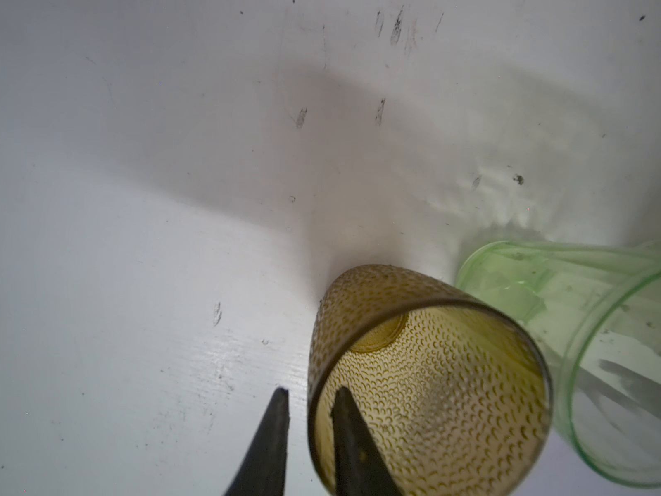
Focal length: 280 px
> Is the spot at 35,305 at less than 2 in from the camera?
no
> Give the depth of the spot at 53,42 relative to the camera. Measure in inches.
About 4.5 in.
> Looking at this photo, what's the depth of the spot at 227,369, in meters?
Close to 0.156 m.
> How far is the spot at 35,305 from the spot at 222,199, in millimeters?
The distance is about 112 mm.
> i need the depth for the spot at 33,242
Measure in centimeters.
Close to 12.9 cm.
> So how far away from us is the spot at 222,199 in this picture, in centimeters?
Depth: 13.8 cm.
